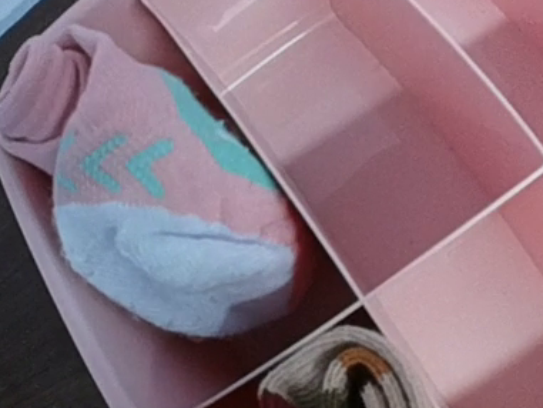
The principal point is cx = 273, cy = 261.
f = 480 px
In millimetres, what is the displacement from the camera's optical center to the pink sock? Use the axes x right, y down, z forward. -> (-25, -11, 107)
